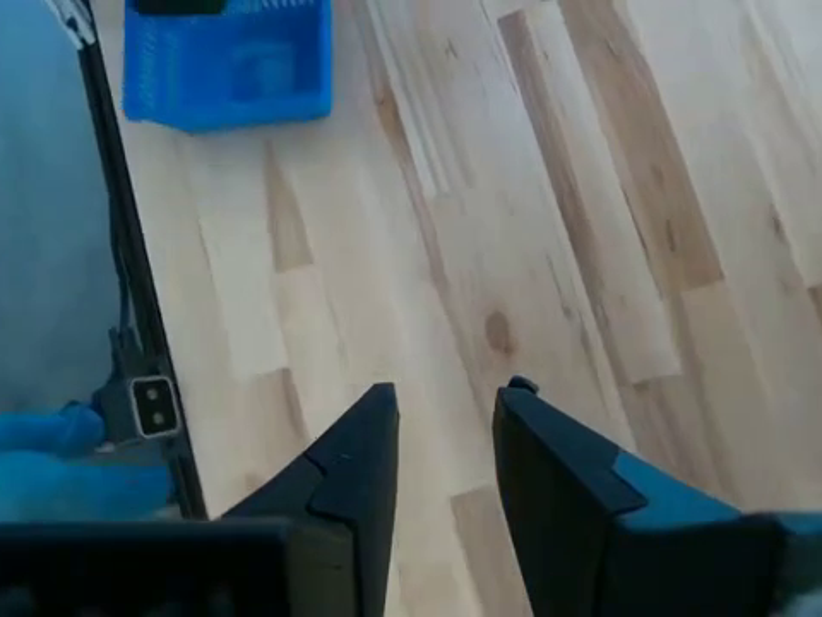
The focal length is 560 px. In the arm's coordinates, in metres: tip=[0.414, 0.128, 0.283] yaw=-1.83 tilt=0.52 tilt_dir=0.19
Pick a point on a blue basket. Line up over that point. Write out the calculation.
Blue basket: at (232, 69)
Going straight down, the gripper lands at: (508, 379)
Gap right in the picture: about -0.210 m
Gap up in the picture: about 0.240 m
Picture right, in the arm's axes = (cos(yaw), sin(yaw)) = (cos(-1.83), sin(-1.83)) = (-0.256, -0.967)
Picture up, in the arm's axes = (-sin(yaw), cos(yaw)) = (0.967, -0.256)
Move = gap right * picture right + gap up * picture up = -0.210 * (-0.256, -0.967) + 0.240 * (0.967, -0.256) = (0.286, 0.142) m
New position = tip + move = (0.414, 0.128) + (0.286, 0.142) = (0.700, 0.270) m
Length of the move = sqrt(0.286^2 + 0.142^2) = 0.319 m
Lined up to begin with (within 0.02 m)? 0.319 >= 0.02, so no
